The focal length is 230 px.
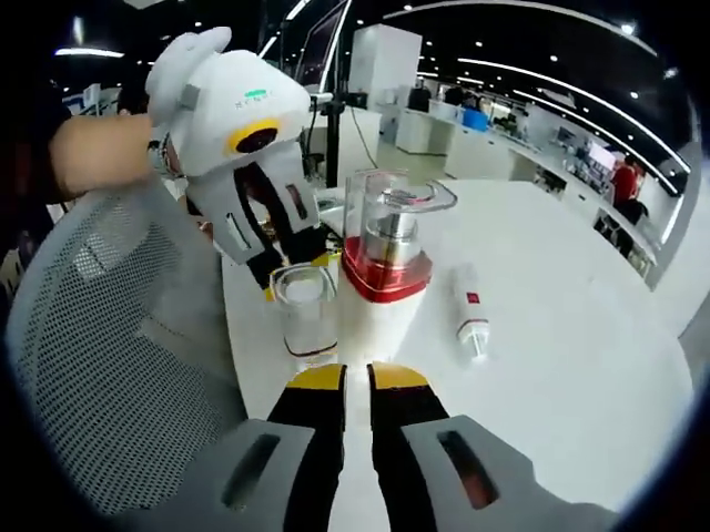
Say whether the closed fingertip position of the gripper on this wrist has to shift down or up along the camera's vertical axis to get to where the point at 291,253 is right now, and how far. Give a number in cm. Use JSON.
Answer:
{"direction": "up", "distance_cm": 6.2}

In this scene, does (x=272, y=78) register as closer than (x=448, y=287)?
Yes

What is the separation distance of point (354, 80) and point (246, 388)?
15.860 feet

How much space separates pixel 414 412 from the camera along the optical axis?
6.6 cm

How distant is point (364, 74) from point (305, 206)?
14.760 ft

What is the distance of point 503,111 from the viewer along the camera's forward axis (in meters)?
3.690

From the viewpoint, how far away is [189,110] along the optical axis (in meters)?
0.068

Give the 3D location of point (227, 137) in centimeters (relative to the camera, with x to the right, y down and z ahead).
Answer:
(-5.4, -5.2, 7.7)

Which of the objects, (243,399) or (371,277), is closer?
(371,277)

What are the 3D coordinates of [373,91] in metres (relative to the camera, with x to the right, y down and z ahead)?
(0.280, -2.962, 3.278)

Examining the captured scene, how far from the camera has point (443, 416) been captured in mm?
63

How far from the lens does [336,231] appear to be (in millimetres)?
331

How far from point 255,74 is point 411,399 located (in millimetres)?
146

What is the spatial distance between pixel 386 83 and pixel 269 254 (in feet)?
14.533

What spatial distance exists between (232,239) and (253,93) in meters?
0.091

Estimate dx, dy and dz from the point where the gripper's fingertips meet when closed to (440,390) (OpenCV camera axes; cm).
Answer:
(6.3, 5.9, 4.8)

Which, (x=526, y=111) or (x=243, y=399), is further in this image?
(x=526, y=111)

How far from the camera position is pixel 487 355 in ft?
0.665

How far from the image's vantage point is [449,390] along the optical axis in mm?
176

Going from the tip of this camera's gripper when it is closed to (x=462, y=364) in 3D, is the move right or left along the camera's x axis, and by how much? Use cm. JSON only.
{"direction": "right", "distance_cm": 9.0}

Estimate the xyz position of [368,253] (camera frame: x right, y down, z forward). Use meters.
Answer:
(0.005, -0.004, 0.100)

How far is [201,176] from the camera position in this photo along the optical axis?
0.113 m

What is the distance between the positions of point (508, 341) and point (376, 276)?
0.217 m

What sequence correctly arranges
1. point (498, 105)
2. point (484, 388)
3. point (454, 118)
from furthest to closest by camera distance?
point (498, 105) > point (454, 118) > point (484, 388)

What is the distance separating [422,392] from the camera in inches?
3.03

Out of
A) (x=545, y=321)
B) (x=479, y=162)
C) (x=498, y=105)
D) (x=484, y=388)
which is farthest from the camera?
(x=498, y=105)

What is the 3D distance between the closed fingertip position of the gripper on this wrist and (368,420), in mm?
76
